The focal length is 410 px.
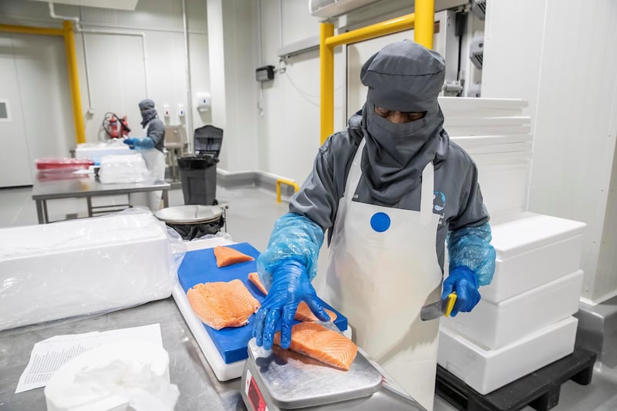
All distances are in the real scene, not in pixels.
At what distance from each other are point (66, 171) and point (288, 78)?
11.0ft

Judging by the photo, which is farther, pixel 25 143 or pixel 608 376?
pixel 25 143

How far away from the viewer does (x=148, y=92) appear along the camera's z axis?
7883mm

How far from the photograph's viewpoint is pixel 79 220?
161 cm

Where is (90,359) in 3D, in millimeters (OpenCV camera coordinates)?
(-442, 313, 830)

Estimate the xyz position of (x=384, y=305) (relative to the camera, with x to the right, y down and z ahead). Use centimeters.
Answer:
(25, 34, 137)

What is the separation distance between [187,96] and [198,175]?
365 cm

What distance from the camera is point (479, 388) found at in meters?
1.80

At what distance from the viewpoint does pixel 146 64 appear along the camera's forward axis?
7797 millimetres

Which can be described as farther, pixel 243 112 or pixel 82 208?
pixel 243 112

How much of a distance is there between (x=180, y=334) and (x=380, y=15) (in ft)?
11.7

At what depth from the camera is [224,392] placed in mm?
977

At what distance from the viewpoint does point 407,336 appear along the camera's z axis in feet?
4.62

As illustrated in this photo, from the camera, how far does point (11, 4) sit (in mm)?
6879

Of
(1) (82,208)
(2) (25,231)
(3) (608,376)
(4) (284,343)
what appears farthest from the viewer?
(1) (82,208)

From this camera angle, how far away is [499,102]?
2016mm

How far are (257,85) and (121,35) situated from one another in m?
2.77

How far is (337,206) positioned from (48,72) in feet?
26.2

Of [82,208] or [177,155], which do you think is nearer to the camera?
[82,208]

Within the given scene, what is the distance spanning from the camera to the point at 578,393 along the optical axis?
2076 millimetres

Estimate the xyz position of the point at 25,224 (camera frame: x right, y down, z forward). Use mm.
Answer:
(-3542, 231, 5109)

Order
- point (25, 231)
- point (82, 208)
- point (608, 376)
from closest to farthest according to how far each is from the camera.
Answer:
point (25, 231) < point (608, 376) < point (82, 208)

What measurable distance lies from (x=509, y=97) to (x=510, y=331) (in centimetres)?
148
